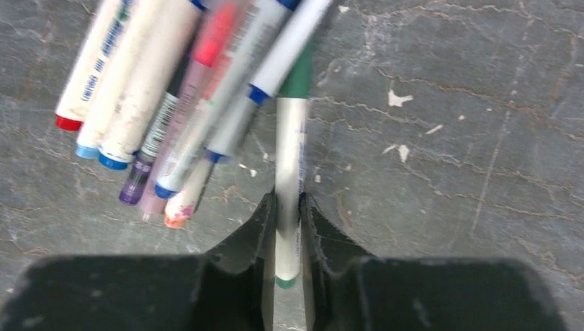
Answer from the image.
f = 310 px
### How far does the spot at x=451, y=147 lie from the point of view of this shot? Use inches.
Relative to the camera, the spot at x=451, y=147 sits at a depth of 5.7 inches.

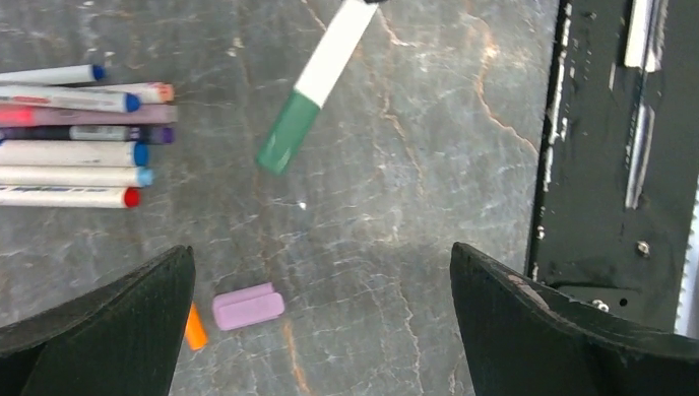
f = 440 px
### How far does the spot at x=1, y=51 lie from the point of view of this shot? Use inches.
Relative to the camera, the spot at x=1, y=51 sits at a depth of 9.9 inches.

